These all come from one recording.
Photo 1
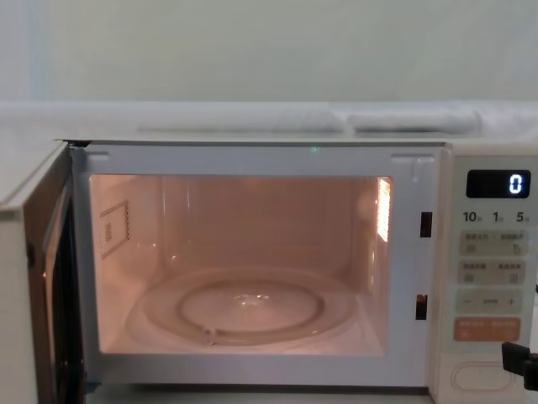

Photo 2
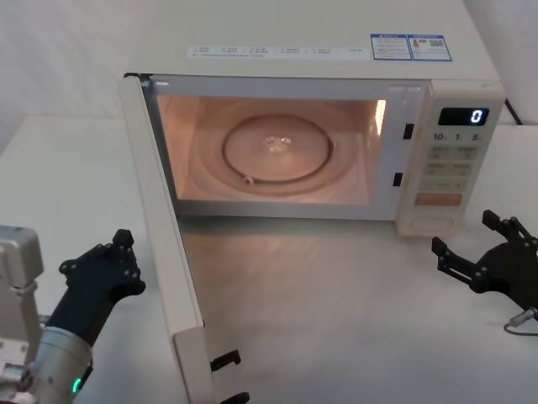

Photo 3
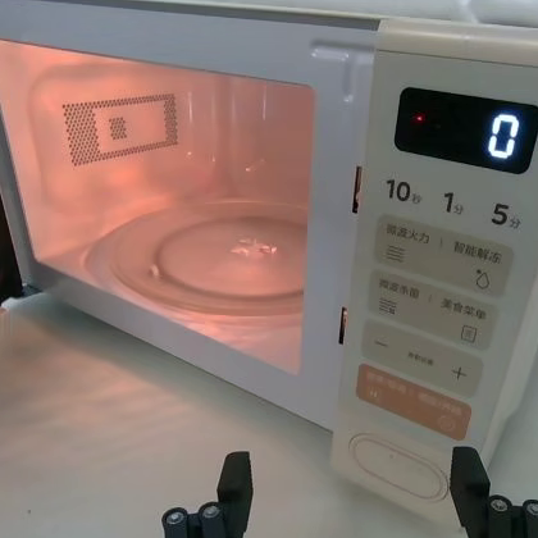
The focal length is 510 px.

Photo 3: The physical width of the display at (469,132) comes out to 0.9 inches.
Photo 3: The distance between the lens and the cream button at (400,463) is 10.6 inches.
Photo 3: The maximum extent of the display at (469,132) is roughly 2.1 inches.
